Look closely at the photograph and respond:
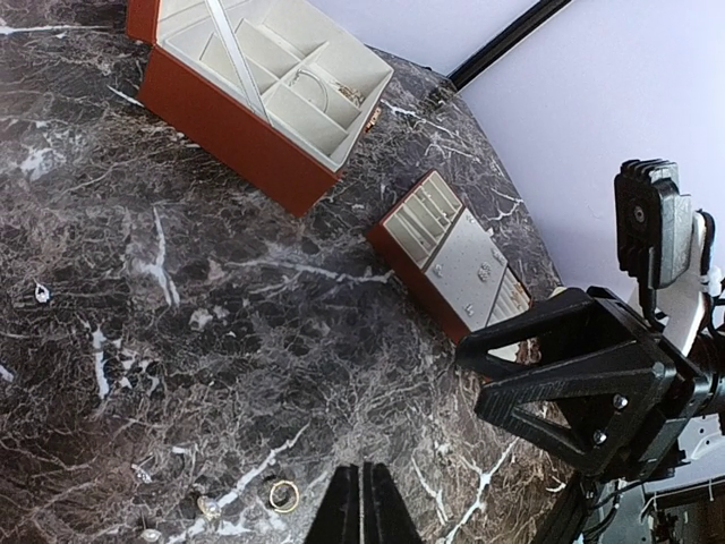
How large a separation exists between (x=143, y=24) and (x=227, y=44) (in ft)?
0.229

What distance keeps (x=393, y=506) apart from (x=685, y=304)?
165mm

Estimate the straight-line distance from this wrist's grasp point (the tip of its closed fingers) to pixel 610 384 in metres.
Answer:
0.109

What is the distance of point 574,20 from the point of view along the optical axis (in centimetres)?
57.0

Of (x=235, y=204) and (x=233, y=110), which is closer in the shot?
(x=233, y=110)

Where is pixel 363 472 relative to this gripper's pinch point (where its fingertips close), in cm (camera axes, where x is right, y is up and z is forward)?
(0.5, -8.7, 16.0)

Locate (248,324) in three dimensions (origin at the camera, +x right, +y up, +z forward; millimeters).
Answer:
(-69, -34, 251)

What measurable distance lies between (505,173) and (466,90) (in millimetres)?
259

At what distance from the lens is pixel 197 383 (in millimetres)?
213

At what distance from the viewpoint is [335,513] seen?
0.229 feet

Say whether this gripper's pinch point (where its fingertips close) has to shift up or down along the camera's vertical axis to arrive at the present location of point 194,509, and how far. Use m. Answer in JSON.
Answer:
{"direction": "down", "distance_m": 0.078}

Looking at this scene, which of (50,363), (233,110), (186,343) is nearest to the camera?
(50,363)

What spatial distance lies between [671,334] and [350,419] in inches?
8.37

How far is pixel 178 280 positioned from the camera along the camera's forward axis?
0.232 meters

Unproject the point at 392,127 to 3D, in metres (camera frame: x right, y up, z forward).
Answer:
(0.051, 0.187, 0.475)

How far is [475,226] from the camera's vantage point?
444mm

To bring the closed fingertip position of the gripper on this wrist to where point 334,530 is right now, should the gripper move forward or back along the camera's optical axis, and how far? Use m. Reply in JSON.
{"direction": "back", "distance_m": 0.028}

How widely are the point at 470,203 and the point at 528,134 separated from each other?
321mm

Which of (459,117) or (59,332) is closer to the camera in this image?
(59,332)

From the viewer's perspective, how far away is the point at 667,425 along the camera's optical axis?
0.402 feet

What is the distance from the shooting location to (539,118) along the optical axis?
674 millimetres

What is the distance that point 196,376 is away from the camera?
21.5 centimetres

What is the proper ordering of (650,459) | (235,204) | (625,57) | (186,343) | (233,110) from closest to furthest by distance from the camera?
(650,459)
(186,343)
(233,110)
(235,204)
(625,57)

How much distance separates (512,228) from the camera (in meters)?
0.574

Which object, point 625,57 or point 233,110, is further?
point 625,57

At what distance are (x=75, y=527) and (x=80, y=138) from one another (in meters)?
0.248

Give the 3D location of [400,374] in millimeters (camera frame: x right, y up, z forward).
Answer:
(39, -83, 313)
